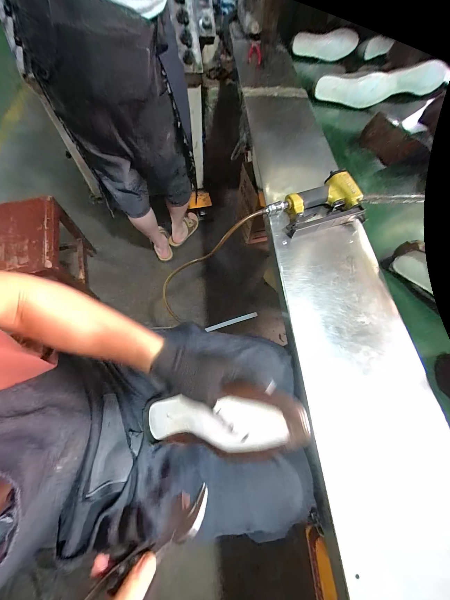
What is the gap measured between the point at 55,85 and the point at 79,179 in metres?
0.984

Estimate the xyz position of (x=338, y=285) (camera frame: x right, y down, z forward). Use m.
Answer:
(0.232, -0.030, 0.454)

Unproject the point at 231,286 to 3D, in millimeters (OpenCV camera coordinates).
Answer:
(36, -78, 1330)

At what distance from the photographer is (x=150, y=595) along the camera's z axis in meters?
0.214

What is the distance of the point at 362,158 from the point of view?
0.701 metres

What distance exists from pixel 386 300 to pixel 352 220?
0.202m

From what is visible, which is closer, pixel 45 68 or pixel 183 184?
pixel 45 68

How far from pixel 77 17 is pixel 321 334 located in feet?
2.508

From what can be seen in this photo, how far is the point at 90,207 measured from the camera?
135.0 centimetres

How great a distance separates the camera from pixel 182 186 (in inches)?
38.32

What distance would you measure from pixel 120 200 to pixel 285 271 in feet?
2.448

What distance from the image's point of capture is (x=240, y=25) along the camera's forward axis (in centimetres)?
96.4

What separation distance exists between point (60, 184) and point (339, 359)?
187.5 cm

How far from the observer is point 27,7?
1.336 feet

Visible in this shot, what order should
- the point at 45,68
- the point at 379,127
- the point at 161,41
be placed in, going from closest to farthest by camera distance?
the point at 45,68 → the point at 161,41 → the point at 379,127

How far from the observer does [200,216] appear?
139.5 centimetres

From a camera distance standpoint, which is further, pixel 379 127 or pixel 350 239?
pixel 379 127

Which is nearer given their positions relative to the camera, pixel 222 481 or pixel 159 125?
pixel 222 481

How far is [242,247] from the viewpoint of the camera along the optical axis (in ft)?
4.594

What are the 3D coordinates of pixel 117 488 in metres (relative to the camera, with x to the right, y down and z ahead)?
(-0.155, 0.272, 0.322)

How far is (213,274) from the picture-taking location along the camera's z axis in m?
1.365

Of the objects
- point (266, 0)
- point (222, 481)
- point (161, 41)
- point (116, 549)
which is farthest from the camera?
point (266, 0)

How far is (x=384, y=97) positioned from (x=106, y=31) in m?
0.939
